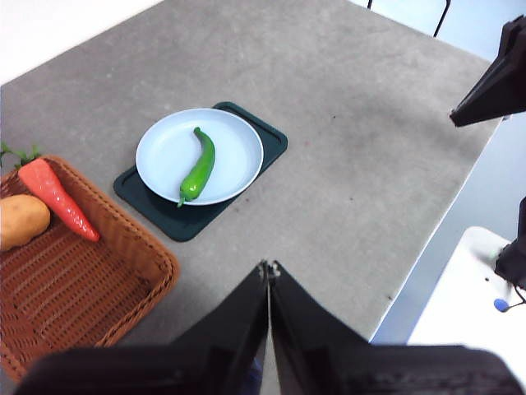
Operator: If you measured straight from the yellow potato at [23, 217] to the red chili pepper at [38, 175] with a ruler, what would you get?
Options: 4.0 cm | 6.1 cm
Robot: 6.1 cm
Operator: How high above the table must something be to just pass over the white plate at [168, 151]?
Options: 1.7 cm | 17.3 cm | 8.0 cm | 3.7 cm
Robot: 1.7 cm
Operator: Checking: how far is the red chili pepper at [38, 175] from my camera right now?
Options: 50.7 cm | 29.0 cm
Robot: 50.7 cm
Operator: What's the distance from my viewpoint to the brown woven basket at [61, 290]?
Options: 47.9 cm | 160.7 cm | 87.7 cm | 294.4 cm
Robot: 47.9 cm
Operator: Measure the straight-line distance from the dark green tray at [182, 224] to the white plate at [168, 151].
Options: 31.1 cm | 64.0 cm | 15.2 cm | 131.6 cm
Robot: 15.2 cm
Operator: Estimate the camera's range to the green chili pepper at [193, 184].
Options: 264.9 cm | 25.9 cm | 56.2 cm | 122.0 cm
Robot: 56.2 cm
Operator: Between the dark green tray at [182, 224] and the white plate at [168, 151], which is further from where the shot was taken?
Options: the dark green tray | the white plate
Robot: the white plate
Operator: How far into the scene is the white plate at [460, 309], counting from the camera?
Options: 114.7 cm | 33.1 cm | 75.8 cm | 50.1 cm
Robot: 50.1 cm
